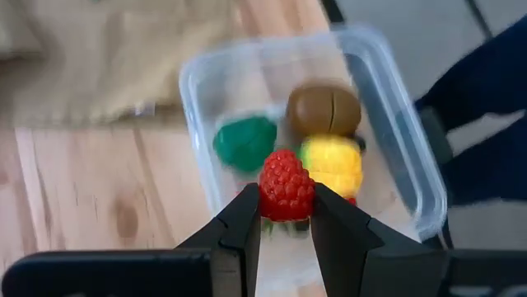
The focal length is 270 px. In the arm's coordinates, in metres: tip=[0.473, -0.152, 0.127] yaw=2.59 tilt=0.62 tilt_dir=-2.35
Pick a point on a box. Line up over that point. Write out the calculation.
Box: pixel (403, 148)
Spot straight below the gripper: (289, 197)
Error right in the image ≈ 0.120 m
Error up in the image ≈ 0.048 m
Image right, in the arm's axes = (cos(yaw), sin(yaw)) = (cos(2.59), sin(2.59)) = (-0.852, 0.524)
Image up, in the arm's axes = (-sin(yaw), cos(yaw)) = (-0.524, -0.852)
Move = error right × image right + error up × image up = 0.120 × (-0.852, 0.524) + 0.048 × (-0.524, -0.852) = (-0.127, 0.022) m
New position = tip + move = (0.473, -0.152) + (-0.127, 0.022) = (0.346, -0.130) m
Length of the move = √((-0.127)² + 0.022²) = 0.129 m
Already lined up (within 0.02 m)? 0.129 ≥ 0.02, so no
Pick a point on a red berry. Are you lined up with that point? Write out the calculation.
Red berry: pixel (286, 186)
Spot straight below the gripper: (289, 197)
Error right in the image ≈ -0.004 m
Error up in the image ≈ 0.003 m
Image right, in the arm's axes = (cos(yaw), sin(yaw)) = (cos(2.59), sin(2.59)) = (-0.852, 0.524)
Image up, in the arm's axes = (-sin(yaw), cos(yaw)) = (-0.524, -0.852)
Move = error right × image right + error up × image up = -0.004 × (-0.852, 0.524) + 0.003 × (-0.524, -0.852) = (0.002, -0.005) m
New position = tip + move = (0.473, -0.152) + (0.002, -0.005) = (0.475, -0.157) m
Length of the move = √(0.002² + (-0.005)²) = 0.005 m
Lined up (within 0.02 m)? 0.005 < 0.02, so yes
